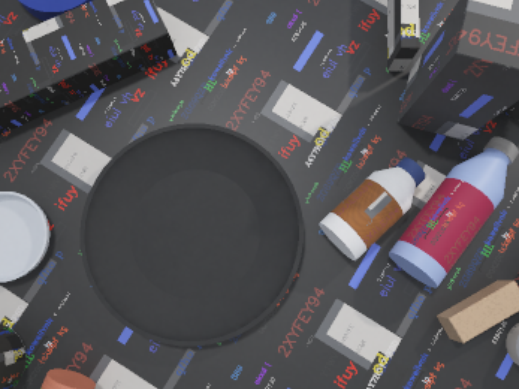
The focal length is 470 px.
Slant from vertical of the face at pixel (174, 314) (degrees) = 68°
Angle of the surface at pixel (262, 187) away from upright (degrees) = 68°
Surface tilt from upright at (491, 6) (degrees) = 90°
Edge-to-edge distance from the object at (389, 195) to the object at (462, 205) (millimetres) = 10 millimeters
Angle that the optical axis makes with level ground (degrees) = 80°
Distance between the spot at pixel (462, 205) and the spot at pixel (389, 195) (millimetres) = 68 millimeters
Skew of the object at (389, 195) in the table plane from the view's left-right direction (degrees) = 43°
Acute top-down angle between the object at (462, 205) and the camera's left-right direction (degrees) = 51°
